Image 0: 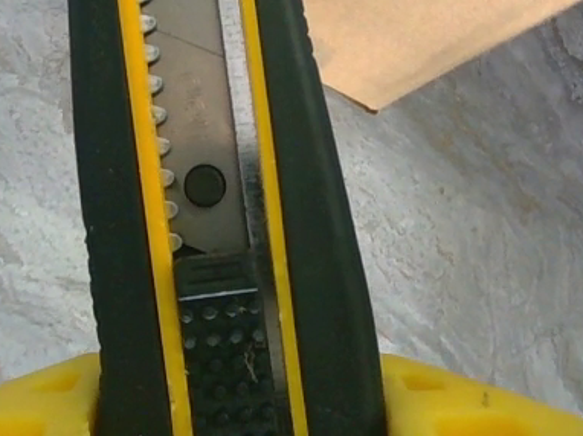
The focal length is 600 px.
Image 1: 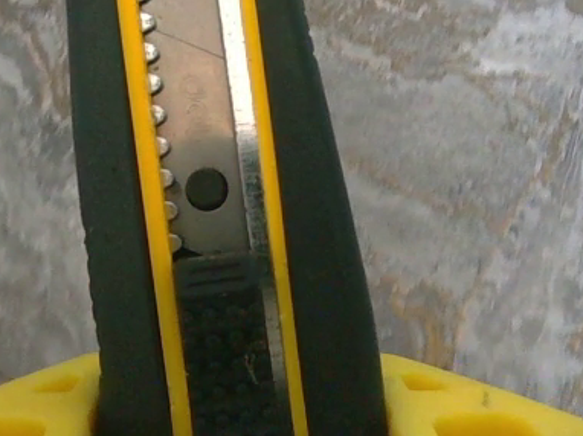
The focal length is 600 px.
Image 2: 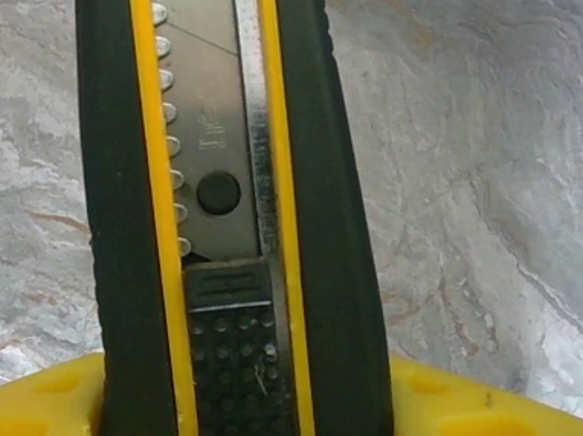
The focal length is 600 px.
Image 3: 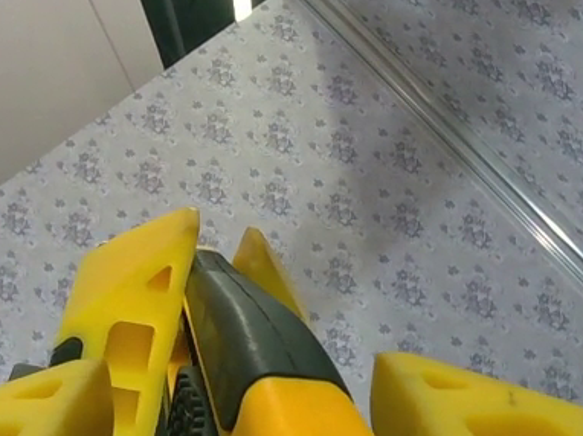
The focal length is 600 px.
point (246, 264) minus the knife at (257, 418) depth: 6.7cm
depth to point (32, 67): 213.1cm
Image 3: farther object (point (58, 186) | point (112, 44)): Point (112, 44)
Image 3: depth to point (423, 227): 79.9cm
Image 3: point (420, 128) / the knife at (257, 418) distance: 79.7cm
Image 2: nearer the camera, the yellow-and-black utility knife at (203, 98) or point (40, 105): The yellow-and-black utility knife at (203, 98)
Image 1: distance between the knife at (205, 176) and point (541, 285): 17.6cm
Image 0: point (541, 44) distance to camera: 30.4cm
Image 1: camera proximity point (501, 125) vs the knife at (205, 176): The knife at (205, 176)
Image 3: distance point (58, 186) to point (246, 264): 72.7cm
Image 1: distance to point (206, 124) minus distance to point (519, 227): -14.8cm
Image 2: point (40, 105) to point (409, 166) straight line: 15.3cm
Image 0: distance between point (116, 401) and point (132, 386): 0.3cm
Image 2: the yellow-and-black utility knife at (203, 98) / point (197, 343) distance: 3.2cm
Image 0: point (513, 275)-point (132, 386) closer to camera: Point (132, 386)
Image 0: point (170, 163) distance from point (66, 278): 18.0cm
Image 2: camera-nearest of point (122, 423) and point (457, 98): Point (122, 423)
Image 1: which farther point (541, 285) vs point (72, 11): Point (541, 285)
